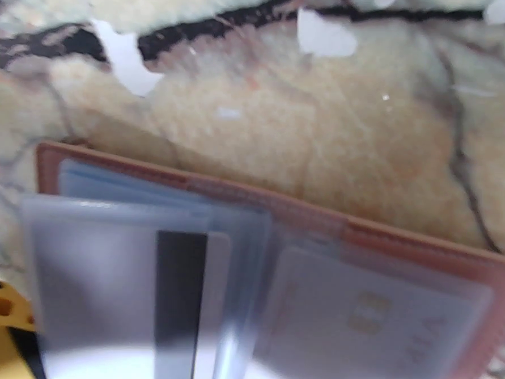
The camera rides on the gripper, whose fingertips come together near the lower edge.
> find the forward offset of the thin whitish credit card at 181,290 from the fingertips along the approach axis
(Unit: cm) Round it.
roughly 2 centimetres
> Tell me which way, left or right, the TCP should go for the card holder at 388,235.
right
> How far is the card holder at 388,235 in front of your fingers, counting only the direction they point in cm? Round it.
roughly 1 centimetre
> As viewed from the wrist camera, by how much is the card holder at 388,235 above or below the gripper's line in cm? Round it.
up by 4 centimetres
